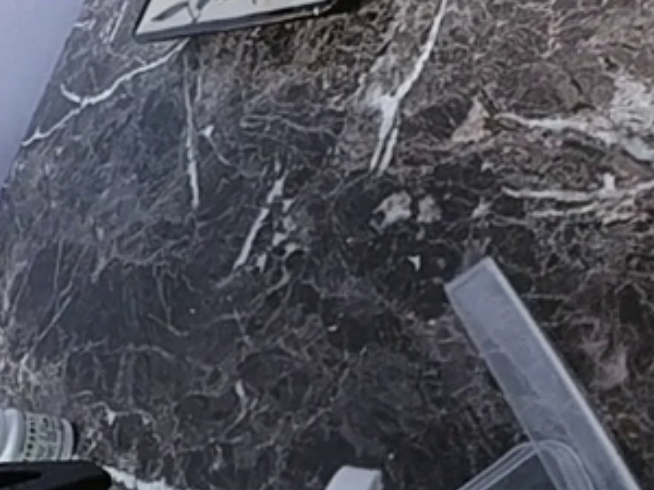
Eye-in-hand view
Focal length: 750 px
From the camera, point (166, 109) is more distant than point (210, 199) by 7.3 cm.
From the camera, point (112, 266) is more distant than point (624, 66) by 18.6 cm.
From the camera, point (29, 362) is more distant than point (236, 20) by 9.0 cm.
